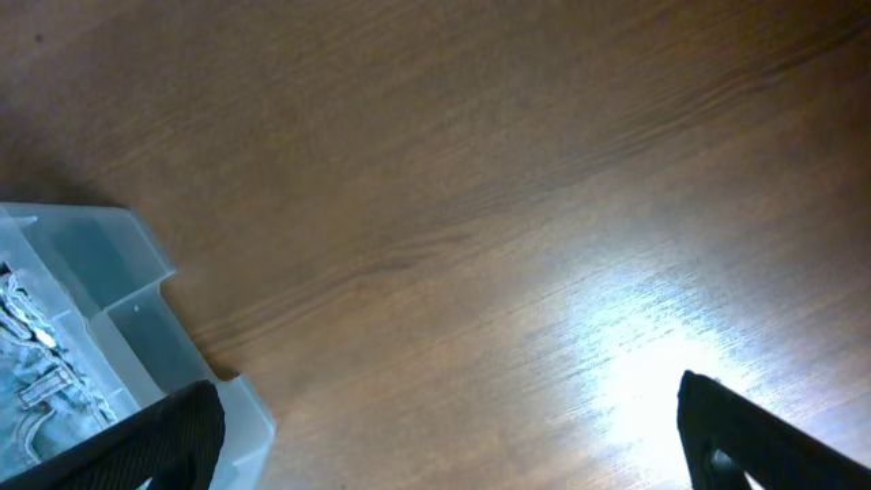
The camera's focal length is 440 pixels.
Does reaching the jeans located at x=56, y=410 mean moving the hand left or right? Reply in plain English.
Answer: With respect to the fingers, the jeans are located on the left.
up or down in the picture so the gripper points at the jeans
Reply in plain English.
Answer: To point right at the jeans, the image-frame shift for the gripper is down.
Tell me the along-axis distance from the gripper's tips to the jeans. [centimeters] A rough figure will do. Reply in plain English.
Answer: Along where the gripper points, the separation between its tips and the jeans is 14 centimetres.
